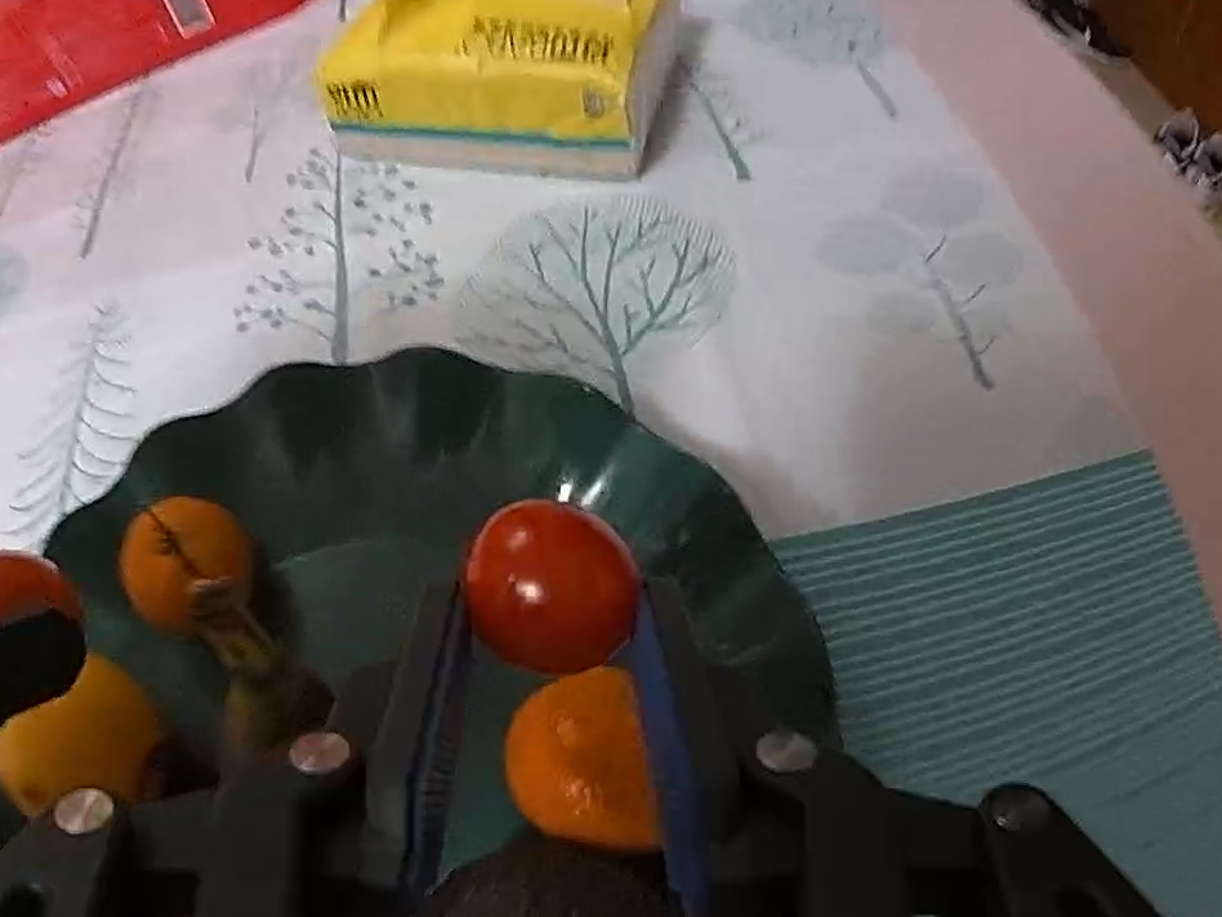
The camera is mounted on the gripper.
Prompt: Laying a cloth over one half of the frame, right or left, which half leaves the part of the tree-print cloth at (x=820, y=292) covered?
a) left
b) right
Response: b

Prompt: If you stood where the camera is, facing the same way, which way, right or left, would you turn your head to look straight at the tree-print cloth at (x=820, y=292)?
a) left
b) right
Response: b

